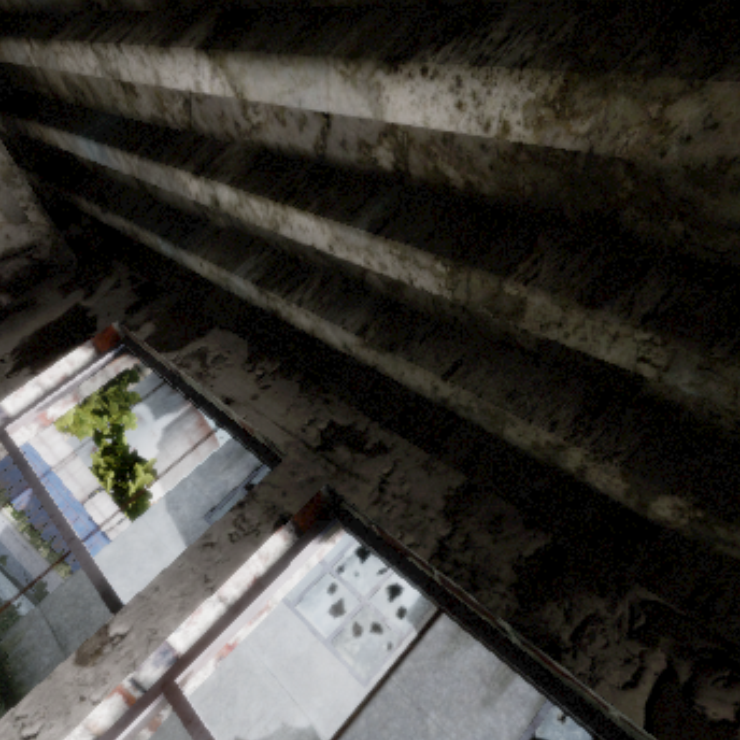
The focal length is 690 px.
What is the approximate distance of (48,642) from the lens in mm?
15191

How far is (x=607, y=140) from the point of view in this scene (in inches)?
44.2

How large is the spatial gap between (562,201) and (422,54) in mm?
465

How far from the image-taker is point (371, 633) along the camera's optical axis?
25105 mm

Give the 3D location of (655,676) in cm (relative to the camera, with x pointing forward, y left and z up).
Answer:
(195, -74, -77)

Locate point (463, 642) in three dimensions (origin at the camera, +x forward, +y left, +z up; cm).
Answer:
(1274, -159, -449)

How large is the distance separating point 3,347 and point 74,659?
2331 millimetres

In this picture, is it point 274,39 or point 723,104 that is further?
point 274,39

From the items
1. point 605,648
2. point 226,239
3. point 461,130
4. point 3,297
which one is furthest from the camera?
point 3,297

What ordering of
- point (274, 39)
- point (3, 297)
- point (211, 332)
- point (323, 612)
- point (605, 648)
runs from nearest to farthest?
1. point (274, 39)
2. point (605, 648)
3. point (211, 332)
4. point (3, 297)
5. point (323, 612)

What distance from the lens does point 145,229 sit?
356cm

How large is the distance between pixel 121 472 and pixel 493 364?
157 feet

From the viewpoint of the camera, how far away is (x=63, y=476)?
141 ft

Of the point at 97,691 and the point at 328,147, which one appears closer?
the point at 328,147

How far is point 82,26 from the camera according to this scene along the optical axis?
2.62m

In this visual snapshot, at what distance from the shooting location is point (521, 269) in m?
1.57

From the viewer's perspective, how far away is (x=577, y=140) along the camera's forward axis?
117 centimetres

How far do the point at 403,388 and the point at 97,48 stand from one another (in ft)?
5.88

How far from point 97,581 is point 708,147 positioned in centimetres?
268

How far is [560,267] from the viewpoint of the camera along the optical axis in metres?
1.52

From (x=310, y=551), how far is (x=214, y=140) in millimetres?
1624

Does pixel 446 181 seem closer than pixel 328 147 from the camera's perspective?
Yes

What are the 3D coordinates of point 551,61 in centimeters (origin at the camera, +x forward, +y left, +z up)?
(111, -31, 53)
